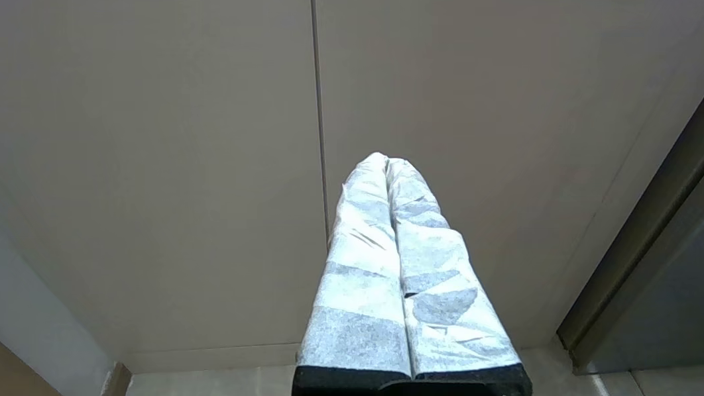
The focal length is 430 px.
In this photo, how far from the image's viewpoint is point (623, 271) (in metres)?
0.90

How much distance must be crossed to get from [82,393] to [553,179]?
114.3 centimetres

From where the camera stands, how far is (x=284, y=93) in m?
0.64

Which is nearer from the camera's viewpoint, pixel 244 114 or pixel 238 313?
pixel 244 114

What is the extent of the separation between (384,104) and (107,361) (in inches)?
38.97

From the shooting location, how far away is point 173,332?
3.466ft

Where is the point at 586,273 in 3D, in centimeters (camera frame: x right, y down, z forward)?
(54.2, 17.5, 99.7)

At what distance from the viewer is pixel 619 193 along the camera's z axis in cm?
81.7

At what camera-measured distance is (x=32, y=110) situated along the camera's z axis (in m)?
0.63

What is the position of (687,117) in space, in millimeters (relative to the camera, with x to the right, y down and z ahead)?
(550, -132, 706)

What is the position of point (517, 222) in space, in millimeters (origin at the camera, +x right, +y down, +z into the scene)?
(326, 49, 852)

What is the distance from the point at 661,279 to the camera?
0.81 m

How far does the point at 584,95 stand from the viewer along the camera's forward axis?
2.175 feet

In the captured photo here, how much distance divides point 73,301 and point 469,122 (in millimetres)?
921

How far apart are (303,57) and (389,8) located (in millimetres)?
133

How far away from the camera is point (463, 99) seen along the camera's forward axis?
663mm

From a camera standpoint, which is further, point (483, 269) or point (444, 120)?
point (483, 269)

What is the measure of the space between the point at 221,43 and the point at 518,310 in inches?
35.82

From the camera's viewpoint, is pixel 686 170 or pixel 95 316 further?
pixel 95 316

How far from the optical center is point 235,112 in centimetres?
65.3

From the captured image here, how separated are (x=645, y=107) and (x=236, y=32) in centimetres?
63.8
